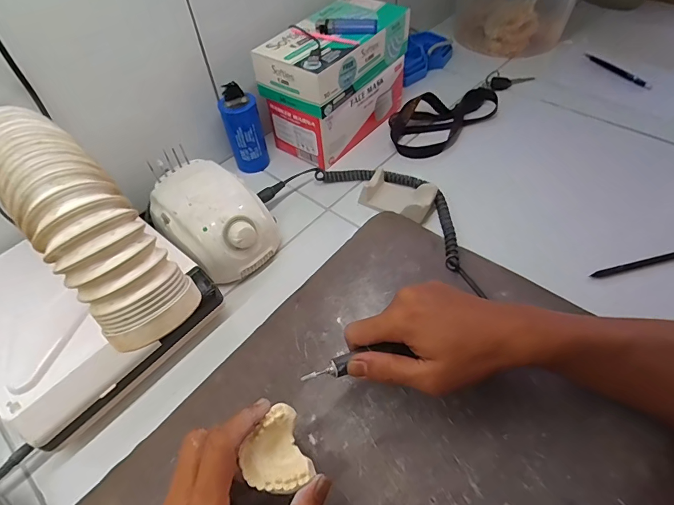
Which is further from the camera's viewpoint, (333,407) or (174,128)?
(174,128)

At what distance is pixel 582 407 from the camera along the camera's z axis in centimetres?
34.9

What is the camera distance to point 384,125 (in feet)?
2.069

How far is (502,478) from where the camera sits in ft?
1.059

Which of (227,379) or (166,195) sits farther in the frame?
(166,195)

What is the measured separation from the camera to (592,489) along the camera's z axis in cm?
31.2

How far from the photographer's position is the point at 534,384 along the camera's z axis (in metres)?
0.366

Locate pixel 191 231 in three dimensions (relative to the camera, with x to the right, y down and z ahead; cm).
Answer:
(-15.6, -2.2, 42.7)

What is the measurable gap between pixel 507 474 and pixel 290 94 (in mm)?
471

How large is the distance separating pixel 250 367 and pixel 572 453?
11.53 inches

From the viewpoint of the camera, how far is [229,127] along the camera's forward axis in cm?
54.0

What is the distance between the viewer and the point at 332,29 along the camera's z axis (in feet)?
1.723

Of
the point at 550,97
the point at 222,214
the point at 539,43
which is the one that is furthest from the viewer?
the point at 539,43

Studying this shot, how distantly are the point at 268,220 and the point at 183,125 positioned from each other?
7.68 inches

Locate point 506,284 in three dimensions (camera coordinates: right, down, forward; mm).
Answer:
(183, 34, 431)

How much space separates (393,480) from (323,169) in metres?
0.399

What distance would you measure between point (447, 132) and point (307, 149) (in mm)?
220

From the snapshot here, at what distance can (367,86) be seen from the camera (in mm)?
565

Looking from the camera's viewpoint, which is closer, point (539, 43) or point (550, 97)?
point (550, 97)

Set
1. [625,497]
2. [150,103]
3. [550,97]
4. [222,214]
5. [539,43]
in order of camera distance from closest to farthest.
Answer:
[625,497], [222,214], [150,103], [550,97], [539,43]

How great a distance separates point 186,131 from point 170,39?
11.0cm

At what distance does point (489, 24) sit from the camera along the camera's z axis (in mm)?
761

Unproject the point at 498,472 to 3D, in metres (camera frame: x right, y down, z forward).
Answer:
(0.132, 0.180, 0.325)
